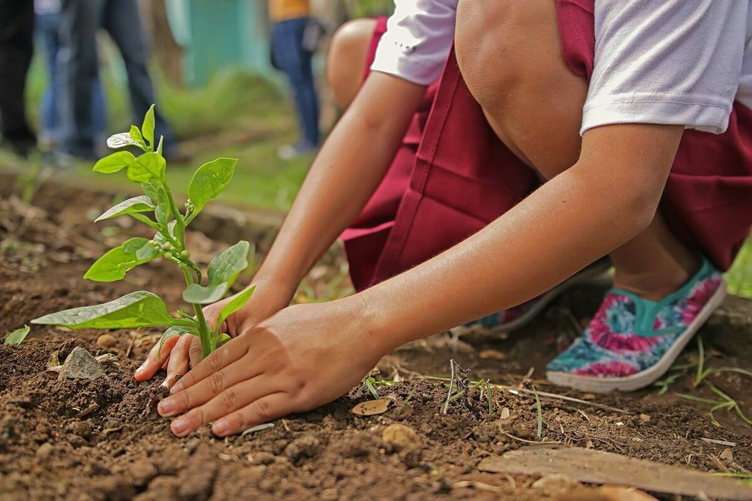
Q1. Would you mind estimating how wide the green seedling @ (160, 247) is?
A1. 16.6 cm.

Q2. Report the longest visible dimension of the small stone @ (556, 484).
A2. 3.1 cm.

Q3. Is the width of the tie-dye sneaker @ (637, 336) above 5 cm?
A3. Yes.

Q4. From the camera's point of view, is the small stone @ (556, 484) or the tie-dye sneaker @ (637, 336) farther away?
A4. The tie-dye sneaker.

